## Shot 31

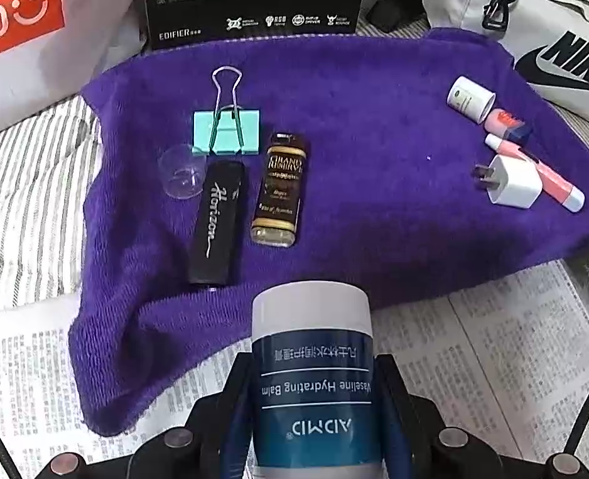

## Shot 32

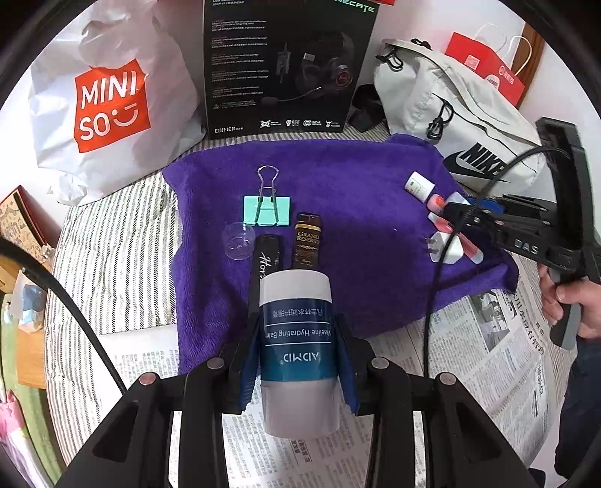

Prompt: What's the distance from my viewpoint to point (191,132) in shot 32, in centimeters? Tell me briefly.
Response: The depth is 25.0 centimeters.

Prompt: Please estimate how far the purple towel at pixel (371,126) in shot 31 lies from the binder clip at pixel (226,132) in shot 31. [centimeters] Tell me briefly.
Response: I get 10.3 centimeters.

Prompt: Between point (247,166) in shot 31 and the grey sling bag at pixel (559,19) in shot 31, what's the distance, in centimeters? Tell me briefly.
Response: I get 32.7 centimeters.

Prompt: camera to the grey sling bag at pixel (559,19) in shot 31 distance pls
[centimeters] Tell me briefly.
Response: Looks like 25.8 centimeters.

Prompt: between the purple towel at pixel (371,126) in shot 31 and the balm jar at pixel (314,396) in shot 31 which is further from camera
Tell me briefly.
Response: My answer is the purple towel.

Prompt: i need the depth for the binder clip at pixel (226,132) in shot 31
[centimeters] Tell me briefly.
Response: Estimated at 23.3 centimeters.

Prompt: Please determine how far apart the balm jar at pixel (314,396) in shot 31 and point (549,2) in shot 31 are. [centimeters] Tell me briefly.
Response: Somewhere around 39.6 centimeters.

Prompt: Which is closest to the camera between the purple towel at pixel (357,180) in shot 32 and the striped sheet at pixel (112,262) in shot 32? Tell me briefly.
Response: The striped sheet is nearer the lens.

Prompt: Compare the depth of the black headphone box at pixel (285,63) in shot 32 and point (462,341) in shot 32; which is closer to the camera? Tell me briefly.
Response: Should be point (462,341) in shot 32.

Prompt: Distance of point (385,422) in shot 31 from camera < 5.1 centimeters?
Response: Nope

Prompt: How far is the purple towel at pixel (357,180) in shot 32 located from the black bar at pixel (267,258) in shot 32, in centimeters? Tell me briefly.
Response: Estimated: 15.8 centimeters.

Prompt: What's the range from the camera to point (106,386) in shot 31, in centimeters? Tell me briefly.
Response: Maybe 12.1 centimeters.

